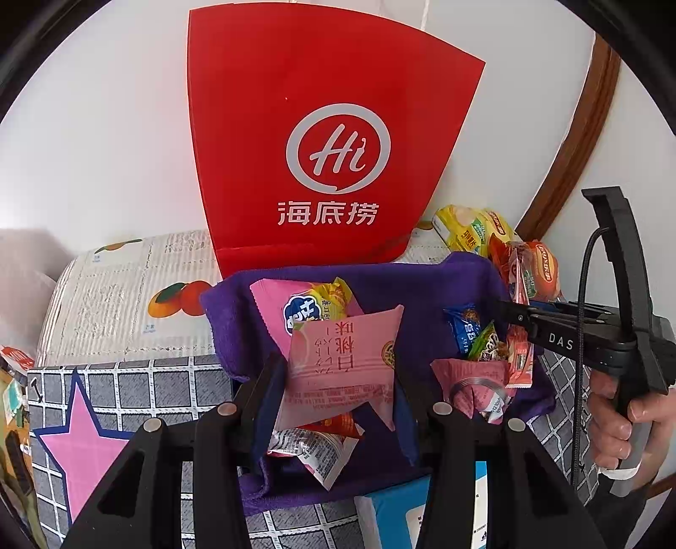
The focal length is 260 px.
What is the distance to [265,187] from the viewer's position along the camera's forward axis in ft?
0.648

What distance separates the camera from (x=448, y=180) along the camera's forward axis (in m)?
0.382

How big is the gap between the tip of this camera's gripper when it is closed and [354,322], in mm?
28

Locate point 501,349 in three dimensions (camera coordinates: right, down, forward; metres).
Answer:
(0.176, 0.059, 0.223)

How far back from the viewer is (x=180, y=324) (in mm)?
236

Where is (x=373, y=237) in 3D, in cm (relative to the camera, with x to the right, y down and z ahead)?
(4.4, -6.0, 27.4)

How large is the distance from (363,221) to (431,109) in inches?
5.12

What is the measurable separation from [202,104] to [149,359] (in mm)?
227

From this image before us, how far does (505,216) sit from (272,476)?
66.2 centimetres

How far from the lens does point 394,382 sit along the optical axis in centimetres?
9.8

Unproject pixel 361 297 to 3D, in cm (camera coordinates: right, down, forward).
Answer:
(3.1, 0.5, 27.6)

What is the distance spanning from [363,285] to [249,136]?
18.6 centimetres

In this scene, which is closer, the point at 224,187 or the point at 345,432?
the point at 345,432

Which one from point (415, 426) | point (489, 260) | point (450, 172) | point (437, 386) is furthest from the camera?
point (450, 172)

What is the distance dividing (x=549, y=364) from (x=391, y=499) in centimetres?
31.3

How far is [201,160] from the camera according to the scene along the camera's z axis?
0.521ft

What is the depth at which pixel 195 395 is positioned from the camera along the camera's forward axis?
19.4 centimetres

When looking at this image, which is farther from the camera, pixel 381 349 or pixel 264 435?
pixel 381 349

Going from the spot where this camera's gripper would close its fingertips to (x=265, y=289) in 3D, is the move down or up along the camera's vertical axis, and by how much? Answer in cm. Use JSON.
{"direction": "up", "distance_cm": 3.7}

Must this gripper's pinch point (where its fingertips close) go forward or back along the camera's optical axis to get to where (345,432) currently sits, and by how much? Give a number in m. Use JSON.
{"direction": "forward", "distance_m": 0.027}

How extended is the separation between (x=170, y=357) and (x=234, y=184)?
172 mm

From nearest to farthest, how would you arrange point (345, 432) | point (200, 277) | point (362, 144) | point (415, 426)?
point (415, 426)
point (345, 432)
point (362, 144)
point (200, 277)

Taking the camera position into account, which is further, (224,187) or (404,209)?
(404,209)

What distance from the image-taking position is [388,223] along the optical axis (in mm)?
261

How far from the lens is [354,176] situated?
20.4cm

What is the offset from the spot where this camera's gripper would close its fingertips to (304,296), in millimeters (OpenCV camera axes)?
(-22, -32, 76)

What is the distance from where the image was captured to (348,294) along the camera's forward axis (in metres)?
0.262
